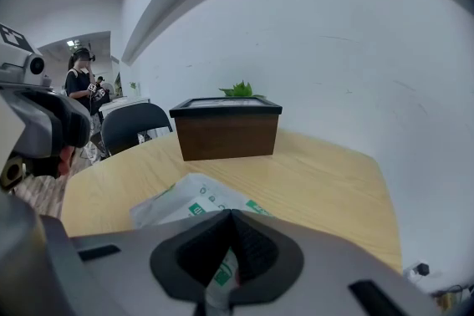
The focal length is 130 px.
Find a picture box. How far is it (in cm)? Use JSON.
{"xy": [226, 129], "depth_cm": 24.2}
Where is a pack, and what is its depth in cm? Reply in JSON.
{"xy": [188, 198], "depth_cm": 13.6}
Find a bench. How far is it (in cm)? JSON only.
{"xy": [321, 178], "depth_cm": 20.9}
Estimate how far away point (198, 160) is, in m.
0.268
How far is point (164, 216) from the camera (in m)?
0.119
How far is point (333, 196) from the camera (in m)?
0.171
